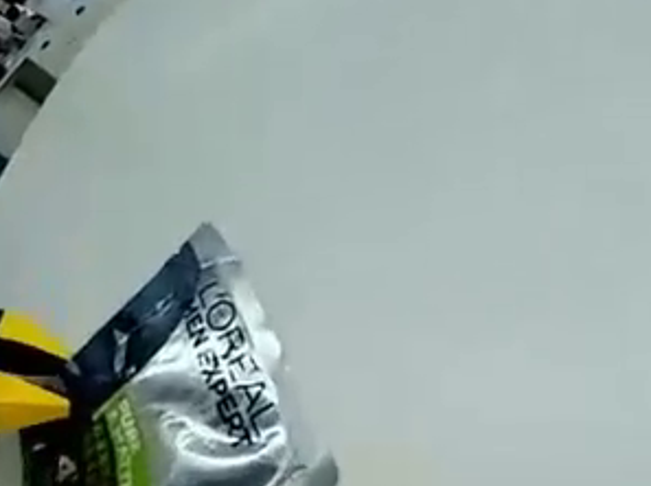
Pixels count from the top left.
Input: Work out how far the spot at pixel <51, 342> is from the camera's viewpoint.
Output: 18.7 centimeters
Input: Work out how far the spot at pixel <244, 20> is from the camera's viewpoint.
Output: 32.9 centimeters
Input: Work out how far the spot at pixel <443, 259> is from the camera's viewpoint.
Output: 13.5 centimeters
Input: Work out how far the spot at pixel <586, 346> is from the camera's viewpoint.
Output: 10.0 centimeters
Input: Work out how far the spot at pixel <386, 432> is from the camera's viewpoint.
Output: 11.4 centimeters
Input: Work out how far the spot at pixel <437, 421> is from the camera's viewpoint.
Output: 10.9 centimeters
